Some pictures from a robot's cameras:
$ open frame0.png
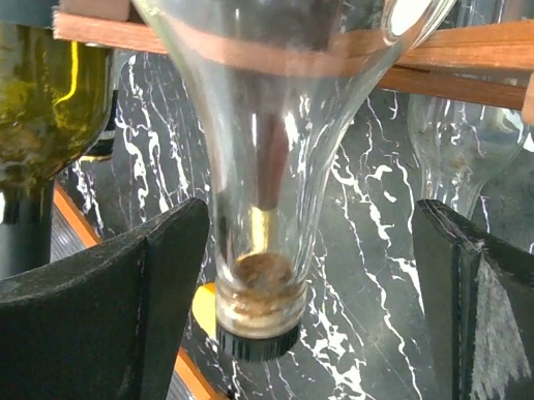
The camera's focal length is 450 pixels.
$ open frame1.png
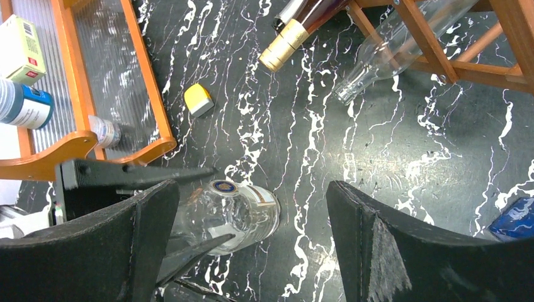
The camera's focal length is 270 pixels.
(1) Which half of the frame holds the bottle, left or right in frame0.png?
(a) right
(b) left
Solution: b
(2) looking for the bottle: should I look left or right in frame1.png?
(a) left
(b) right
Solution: b
